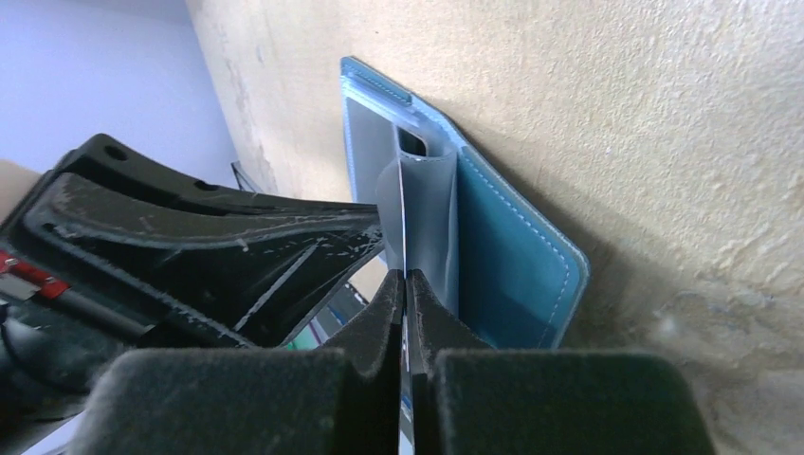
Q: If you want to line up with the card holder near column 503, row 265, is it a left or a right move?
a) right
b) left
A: a)
